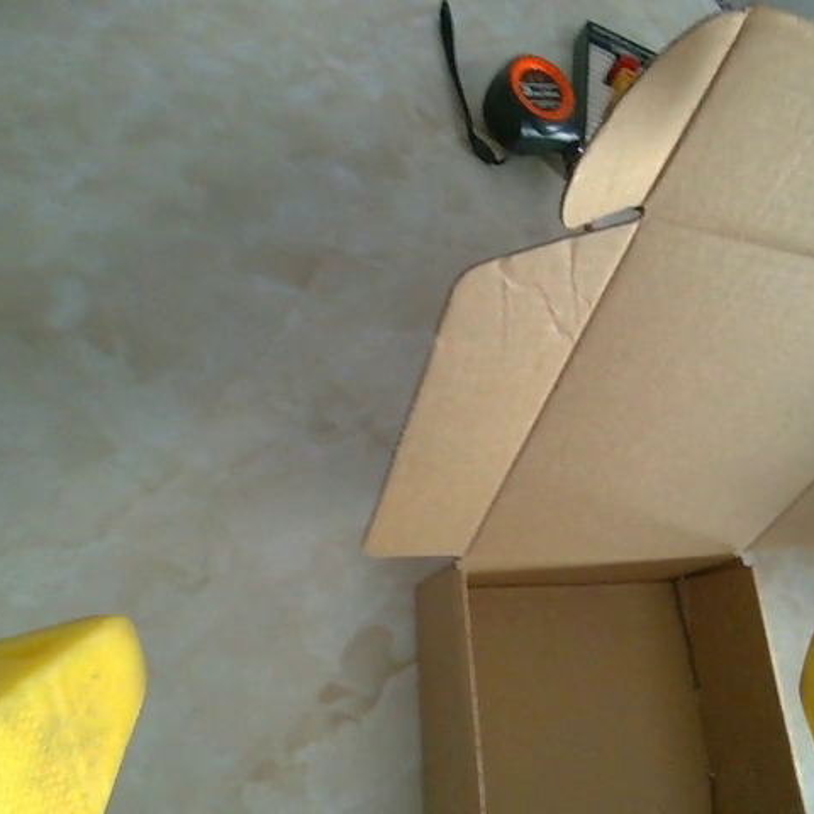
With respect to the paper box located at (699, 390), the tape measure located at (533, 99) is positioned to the left in the frame.
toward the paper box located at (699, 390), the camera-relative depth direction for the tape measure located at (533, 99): closer
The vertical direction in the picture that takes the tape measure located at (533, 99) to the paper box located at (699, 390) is down.
